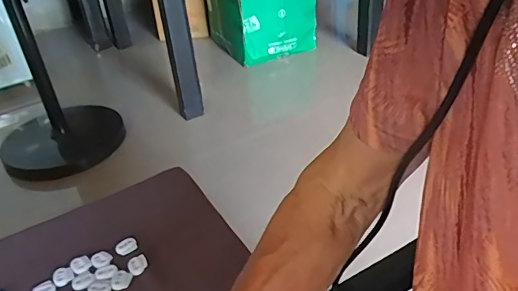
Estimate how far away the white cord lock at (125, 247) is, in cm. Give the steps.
Edges: (115, 251), (136, 241)
Real span: about 2.5 cm
Apparent span = sqrt((136 - 115)^2 + (251 - 241)^2) = 23 px
Focal length: about 460 px
Distance from the camera = focal length * real span / apparent span = 460 * 2.5 / 23 = 50.0 cm
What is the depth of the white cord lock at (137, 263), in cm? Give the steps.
Edges: (128, 269), (147, 260)
Real span: about 2.2 cm
Apparent span = sqrt((147 - 128)^2 + (269 - 260)^2) = 21 px
Distance from the camera = focal length * real span / apparent span = 460 * 2.2 / 21 = 48.2 cm
